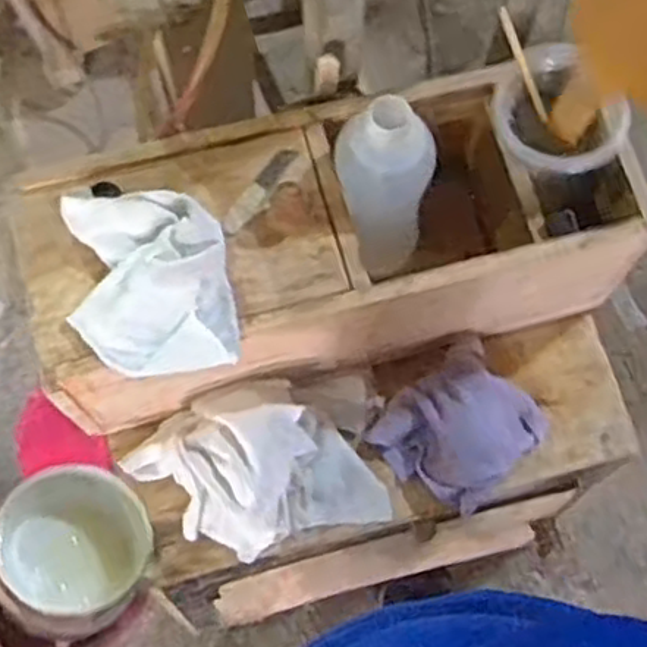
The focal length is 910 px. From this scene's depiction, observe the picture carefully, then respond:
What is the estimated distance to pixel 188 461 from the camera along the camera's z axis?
0.788m

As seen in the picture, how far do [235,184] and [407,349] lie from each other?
224 millimetres

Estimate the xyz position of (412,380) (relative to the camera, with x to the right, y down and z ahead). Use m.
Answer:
(0.087, 0.055, 0.872)

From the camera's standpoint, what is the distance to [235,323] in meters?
0.726

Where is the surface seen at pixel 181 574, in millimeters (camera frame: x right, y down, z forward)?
(-132, 233, 840)

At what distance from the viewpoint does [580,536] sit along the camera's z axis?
1407 millimetres

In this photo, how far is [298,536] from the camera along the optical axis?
85.6 cm

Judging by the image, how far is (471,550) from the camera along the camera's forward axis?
1211 mm

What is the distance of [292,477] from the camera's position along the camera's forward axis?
2.691 ft

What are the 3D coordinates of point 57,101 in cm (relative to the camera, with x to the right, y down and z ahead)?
(-48.0, -40.0, 165.9)

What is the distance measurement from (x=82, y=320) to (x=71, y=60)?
3.199 feet

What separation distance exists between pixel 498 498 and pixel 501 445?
7.4cm

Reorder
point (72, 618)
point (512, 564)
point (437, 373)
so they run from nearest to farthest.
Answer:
point (72, 618) < point (437, 373) < point (512, 564)

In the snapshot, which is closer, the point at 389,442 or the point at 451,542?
the point at 389,442

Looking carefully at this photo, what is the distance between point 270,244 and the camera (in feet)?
2.497

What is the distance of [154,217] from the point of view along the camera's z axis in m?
0.725

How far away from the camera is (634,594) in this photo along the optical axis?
54.03 inches

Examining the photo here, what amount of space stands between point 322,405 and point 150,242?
261 mm

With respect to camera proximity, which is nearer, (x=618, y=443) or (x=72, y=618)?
(x=72, y=618)

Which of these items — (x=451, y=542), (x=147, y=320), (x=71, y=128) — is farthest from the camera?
(x=71, y=128)

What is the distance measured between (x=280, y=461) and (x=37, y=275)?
0.259 metres

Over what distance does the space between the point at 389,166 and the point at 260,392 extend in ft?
0.806
